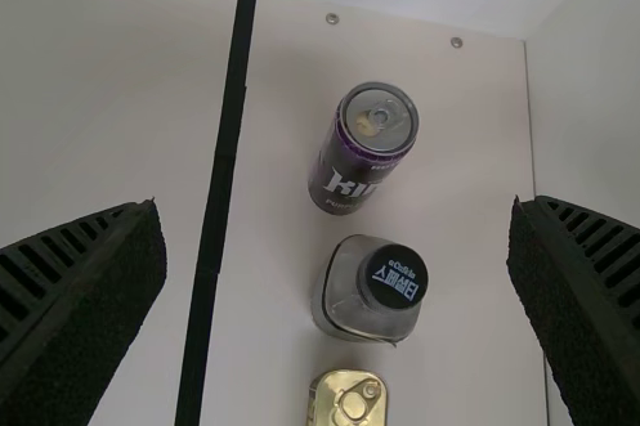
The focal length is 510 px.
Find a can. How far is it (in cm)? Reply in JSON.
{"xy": [374, 130], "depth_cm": 33.6}
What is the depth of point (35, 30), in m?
0.453
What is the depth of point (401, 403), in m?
0.429
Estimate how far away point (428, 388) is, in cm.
43.9
